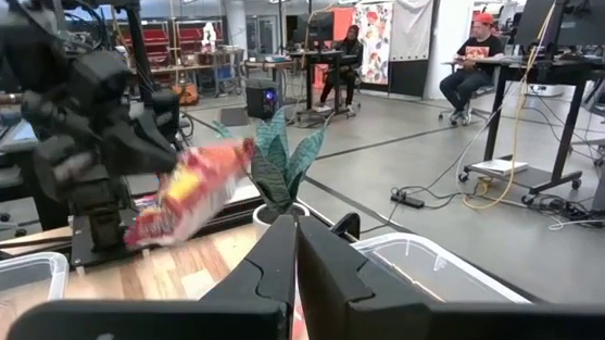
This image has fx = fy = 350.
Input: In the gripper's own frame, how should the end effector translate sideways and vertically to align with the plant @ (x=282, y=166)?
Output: right: 1.9 centimeters; down: 13.4 centimeters
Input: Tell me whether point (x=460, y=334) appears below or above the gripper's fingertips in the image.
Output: below
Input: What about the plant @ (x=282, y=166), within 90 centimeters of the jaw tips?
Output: yes
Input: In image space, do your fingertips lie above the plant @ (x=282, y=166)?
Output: no
